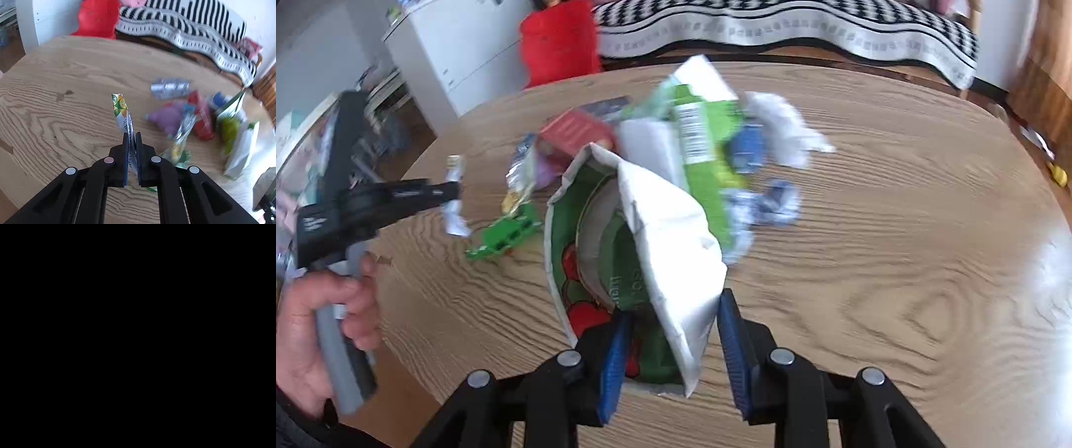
(1) Tell me the distance from the viewpoint to the spot at pixel column 214, row 59.
Options: 775 mm | 167 mm | 360 mm | 78 mm
Solution: 775 mm
(2) Give me the range from the camera to the counter at column 50, row 100.
Options: 96 mm | 410 mm | 849 mm | 198 mm
Solution: 198 mm
(3) Quick one: depth of the thin snack wrapper at column 123, row 114?
Options: 125 mm | 456 mm | 239 mm
Solution: 125 mm
(4) Measure how far the thin snack wrapper at column 123, row 114 and the counter at column 50, row 100 are from each other.
Options: 317 mm | 177 mm | 567 mm | 1013 mm
Solution: 177 mm
(5) The spot at pixel column 222, row 41 — depth?
Options: 763 mm | 373 mm | 1564 mm
Solution: 763 mm
(6) Could you figure out which of the spot at pixel column 169, row 59 and the spot at pixel column 97, row 140 is farther away?
Options: the spot at pixel column 97, row 140 | the spot at pixel column 169, row 59
Solution: the spot at pixel column 169, row 59
